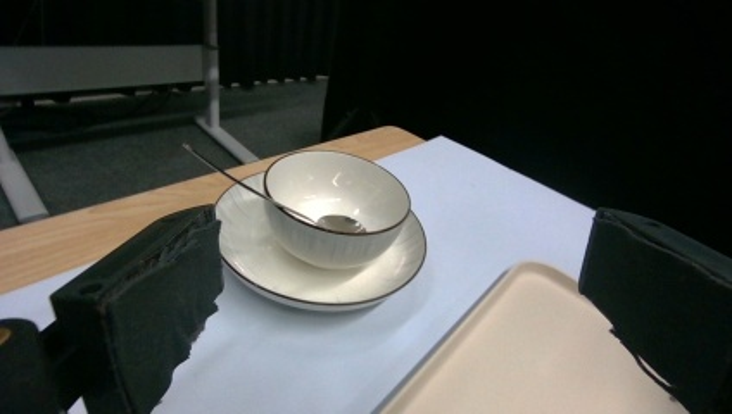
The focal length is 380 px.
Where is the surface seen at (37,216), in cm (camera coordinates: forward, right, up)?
(109.0, -96.2, -2.9)

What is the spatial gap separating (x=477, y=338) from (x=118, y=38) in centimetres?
189.4

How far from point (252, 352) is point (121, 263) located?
0.200m

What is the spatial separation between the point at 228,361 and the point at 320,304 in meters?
0.066

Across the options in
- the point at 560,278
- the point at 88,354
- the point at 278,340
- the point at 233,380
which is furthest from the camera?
the point at 560,278

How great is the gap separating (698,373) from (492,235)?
1.185 feet

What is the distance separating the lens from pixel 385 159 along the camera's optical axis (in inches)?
20.20

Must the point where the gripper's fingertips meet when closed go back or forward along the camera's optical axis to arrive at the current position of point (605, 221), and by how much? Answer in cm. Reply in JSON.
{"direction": "back", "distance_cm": 3.0}

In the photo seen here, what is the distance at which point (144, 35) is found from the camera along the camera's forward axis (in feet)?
5.375

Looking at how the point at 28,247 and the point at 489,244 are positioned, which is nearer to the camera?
the point at 28,247

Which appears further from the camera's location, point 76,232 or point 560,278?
point 560,278

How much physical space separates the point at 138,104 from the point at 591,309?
2069 mm

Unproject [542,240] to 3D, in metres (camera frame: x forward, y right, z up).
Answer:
(0.424, 0.203, -0.039)

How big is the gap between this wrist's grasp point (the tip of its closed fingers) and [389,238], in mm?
159

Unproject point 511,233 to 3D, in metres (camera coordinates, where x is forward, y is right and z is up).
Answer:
(0.423, 0.167, -0.031)

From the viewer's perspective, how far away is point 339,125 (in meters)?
1.577

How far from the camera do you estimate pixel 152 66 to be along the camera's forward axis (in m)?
1.485

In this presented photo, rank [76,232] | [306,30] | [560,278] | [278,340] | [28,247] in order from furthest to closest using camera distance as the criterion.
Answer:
[306,30] → [560,278] → [76,232] → [28,247] → [278,340]

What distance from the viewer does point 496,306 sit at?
1.046 ft

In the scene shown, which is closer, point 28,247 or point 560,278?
point 28,247

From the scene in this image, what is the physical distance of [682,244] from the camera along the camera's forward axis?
0.070 meters

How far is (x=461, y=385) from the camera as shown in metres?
0.250

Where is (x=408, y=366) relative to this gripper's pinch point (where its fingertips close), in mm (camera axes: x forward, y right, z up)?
(145, 20, -104)

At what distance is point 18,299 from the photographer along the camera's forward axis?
0.778 feet

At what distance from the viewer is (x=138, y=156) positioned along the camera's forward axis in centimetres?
151.6

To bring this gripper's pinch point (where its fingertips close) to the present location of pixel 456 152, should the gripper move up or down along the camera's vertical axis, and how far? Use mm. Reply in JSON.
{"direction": "up", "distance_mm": 90}
